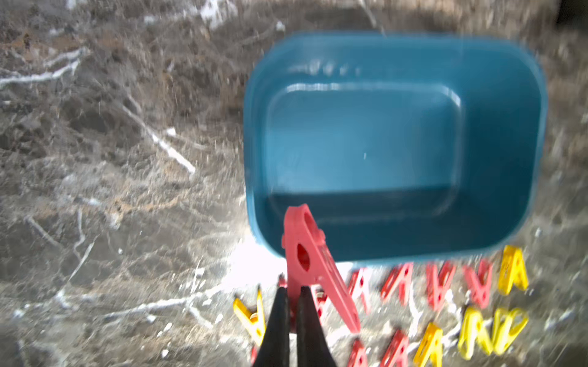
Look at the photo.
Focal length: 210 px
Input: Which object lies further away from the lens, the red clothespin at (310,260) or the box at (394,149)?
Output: box
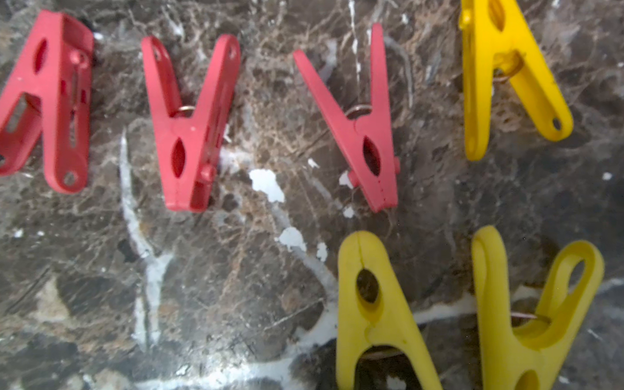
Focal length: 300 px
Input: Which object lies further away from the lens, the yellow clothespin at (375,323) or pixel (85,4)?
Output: pixel (85,4)
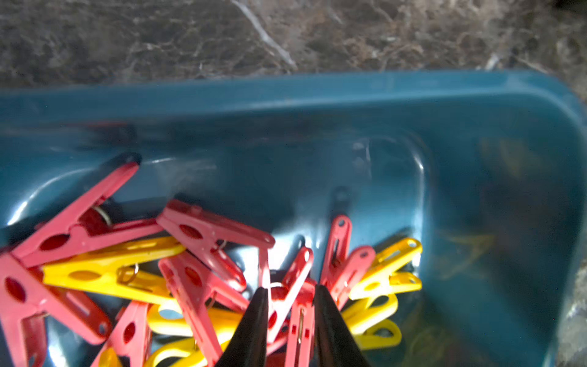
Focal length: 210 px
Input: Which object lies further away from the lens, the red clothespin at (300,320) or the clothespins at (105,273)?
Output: red clothespin
